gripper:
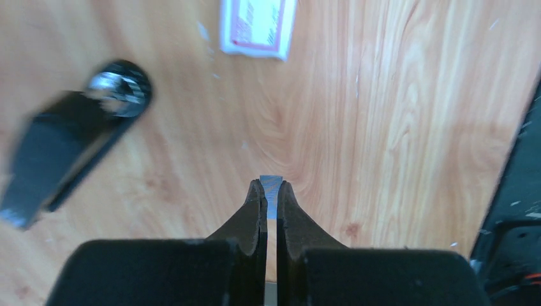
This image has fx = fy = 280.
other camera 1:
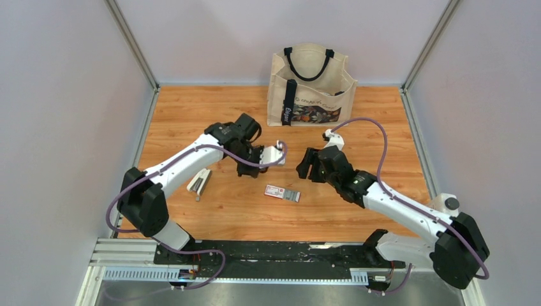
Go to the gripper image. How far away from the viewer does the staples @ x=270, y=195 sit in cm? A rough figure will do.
About 12 centimetres from the camera.

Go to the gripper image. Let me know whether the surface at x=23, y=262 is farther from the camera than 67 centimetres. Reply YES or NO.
NO

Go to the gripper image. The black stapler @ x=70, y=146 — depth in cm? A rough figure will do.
It's roughly 13 centimetres from the lens.

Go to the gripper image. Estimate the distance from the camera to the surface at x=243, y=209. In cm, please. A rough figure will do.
Looks like 10 centimetres.

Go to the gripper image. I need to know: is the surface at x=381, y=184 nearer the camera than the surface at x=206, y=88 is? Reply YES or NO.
NO

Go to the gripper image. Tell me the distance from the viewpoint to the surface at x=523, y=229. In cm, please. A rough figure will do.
I'd say 24 centimetres.

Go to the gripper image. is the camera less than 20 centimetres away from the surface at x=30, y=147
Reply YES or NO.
YES

